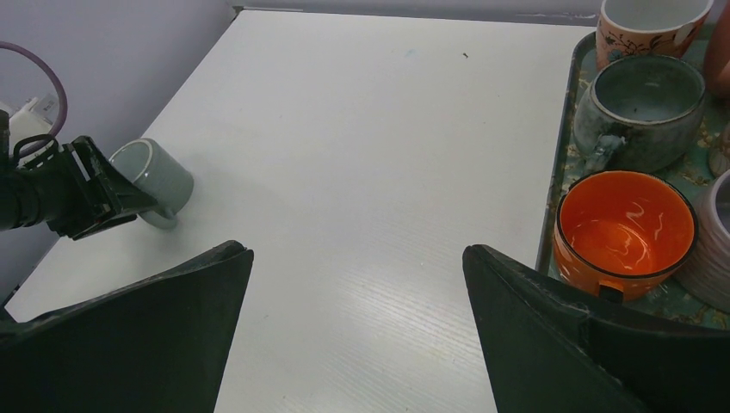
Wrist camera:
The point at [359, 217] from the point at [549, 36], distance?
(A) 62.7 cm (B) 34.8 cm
(B)
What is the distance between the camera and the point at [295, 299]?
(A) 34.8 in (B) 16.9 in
(B)
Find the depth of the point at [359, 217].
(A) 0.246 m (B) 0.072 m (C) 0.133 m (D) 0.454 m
(D)
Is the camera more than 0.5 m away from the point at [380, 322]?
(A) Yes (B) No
(B)
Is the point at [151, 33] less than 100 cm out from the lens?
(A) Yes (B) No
(A)
